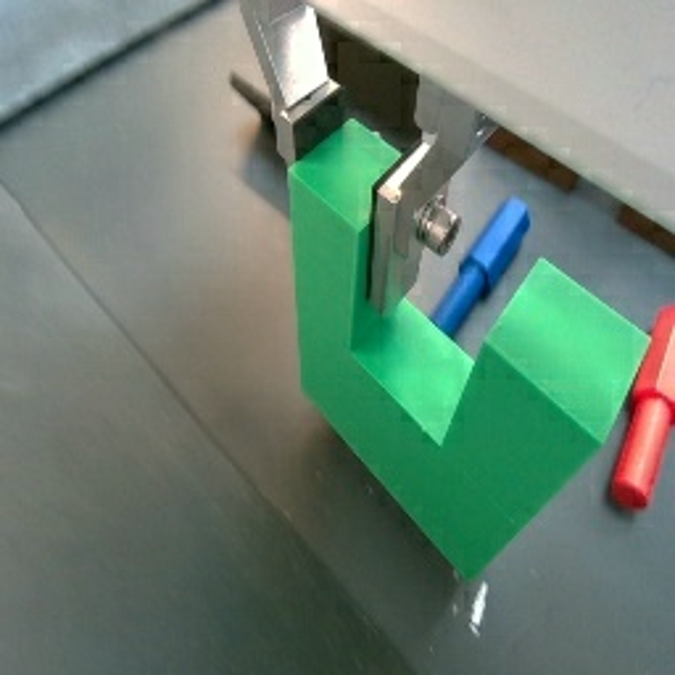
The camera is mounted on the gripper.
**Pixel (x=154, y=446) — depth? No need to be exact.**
About 0.18 m from the camera.

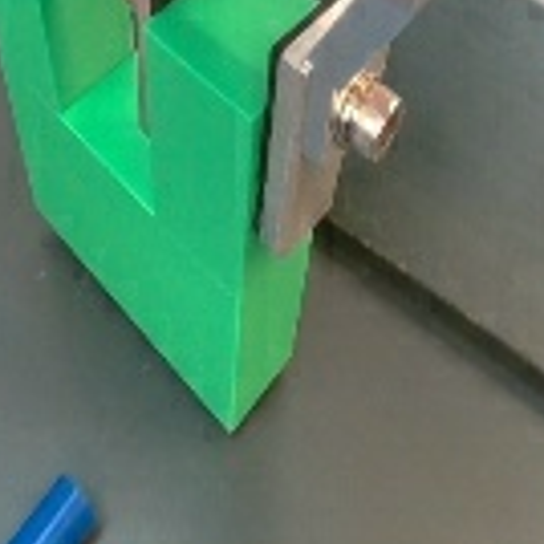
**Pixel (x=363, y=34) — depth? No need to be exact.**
About 0.11 m from the camera.

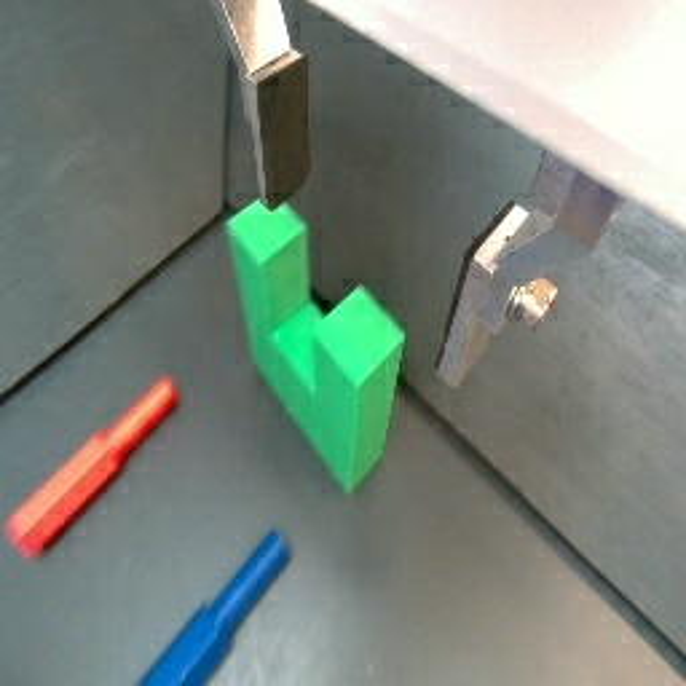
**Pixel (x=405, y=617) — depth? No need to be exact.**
About 0.23 m from the camera.

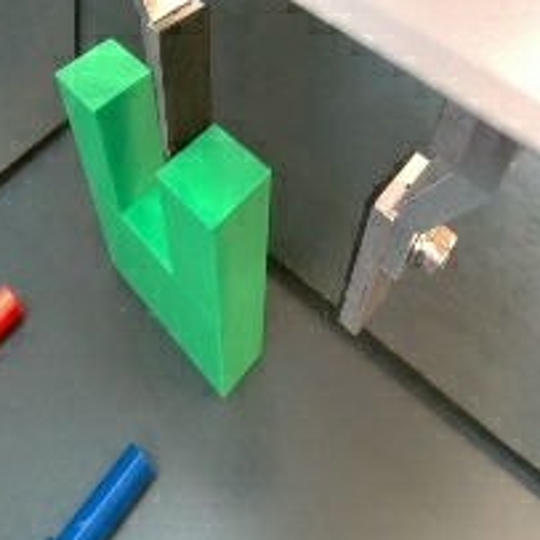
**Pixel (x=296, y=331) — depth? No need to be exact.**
About 0.24 m from the camera.

